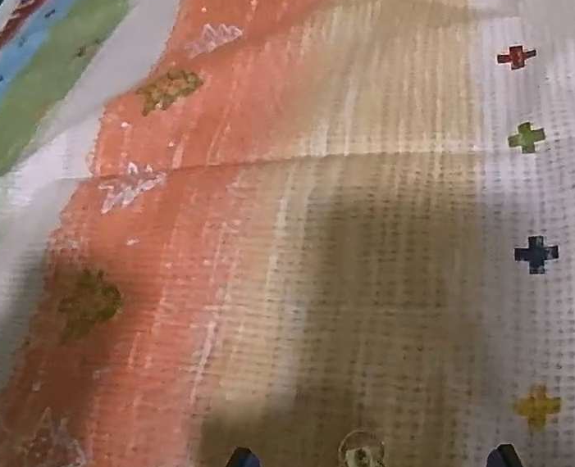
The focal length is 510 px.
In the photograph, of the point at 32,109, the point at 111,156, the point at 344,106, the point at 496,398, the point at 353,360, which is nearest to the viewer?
the point at 496,398

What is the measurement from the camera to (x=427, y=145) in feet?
0.698

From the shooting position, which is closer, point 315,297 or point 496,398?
point 496,398

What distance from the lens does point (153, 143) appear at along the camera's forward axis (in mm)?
273

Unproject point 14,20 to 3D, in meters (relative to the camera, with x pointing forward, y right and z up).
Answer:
(0.572, -0.378, 0.305)

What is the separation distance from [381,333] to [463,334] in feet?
0.093

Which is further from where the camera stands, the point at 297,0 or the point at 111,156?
the point at 297,0

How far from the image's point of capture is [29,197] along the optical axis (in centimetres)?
29.1

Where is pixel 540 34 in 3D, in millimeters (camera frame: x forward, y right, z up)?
(234, 128, 115)

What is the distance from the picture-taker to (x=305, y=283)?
192 mm

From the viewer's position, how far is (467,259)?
0.175 meters

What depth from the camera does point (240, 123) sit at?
0.848 feet

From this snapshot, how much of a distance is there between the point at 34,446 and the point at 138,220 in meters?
0.115

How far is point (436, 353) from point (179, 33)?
11.71 inches

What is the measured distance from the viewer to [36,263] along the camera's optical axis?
253 mm

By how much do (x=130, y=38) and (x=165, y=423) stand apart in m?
0.310

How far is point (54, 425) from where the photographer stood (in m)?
0.192

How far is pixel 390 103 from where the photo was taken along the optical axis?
0.233 meters

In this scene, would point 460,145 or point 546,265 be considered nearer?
point 546,265

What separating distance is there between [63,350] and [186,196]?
9.2 centimetres

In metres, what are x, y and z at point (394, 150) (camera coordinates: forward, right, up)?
(0.216, 0.045, 0.037)

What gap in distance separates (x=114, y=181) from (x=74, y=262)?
5.0 centimetres

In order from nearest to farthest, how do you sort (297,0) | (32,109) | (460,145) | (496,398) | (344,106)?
(496,398)
(460,145)
(344,106)
(297,0)
(32,109)
